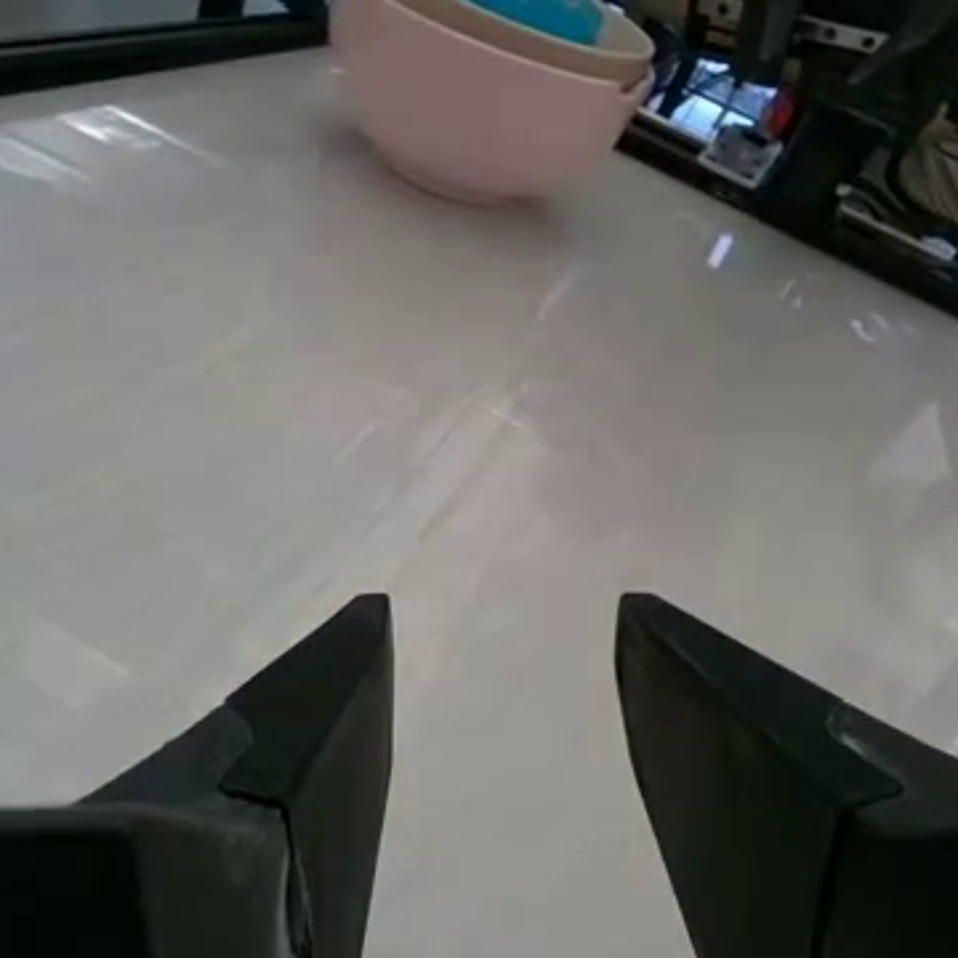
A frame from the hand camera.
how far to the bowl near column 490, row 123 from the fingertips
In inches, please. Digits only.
16.5
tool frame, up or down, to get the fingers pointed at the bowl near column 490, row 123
up
